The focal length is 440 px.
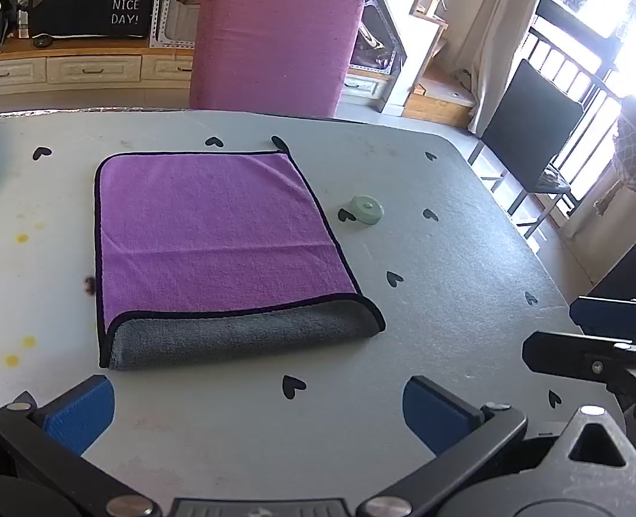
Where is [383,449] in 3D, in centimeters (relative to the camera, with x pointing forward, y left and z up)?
(40.5, -7.0, -18.9)

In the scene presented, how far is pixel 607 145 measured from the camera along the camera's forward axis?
7.421 feet

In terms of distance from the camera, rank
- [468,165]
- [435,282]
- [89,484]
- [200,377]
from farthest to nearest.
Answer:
[468,165], [435,282], [200,377], [89,484]

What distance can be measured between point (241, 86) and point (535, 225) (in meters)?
1.648

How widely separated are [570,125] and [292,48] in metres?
1.292

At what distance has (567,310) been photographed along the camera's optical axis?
67.2cm

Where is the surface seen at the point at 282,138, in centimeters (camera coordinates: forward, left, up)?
(70.8, 5.5, 19.9)

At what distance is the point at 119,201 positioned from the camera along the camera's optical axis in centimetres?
49.7

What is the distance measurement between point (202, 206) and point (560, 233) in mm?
2614

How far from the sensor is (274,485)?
0.348m

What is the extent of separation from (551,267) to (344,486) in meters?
2.268

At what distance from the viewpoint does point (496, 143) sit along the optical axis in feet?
6.239

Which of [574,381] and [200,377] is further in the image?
[574,381]

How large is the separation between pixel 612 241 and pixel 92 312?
8.717 feet

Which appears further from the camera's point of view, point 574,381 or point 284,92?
point 284,92

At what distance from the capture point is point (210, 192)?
1.832ft

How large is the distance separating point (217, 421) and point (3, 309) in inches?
9.69

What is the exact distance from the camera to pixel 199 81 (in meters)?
1.864

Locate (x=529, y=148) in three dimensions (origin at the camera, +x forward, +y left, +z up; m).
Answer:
(1.739, -0.949, 0.486)

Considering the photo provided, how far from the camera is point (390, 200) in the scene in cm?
68.9

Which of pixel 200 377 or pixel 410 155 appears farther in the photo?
pixel 410 155

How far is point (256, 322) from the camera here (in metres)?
0.438

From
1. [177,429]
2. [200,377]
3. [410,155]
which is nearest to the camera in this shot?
[177,429]
